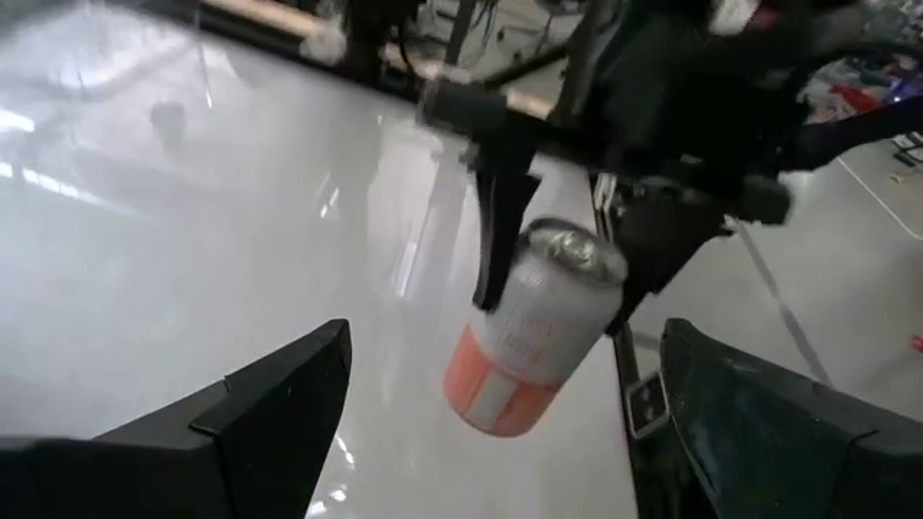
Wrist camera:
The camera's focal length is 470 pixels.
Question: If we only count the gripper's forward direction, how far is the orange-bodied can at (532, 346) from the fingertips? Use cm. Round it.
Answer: 11 cm

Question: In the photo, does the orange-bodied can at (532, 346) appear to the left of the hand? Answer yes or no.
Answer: No

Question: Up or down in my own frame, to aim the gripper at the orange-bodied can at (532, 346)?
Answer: Down

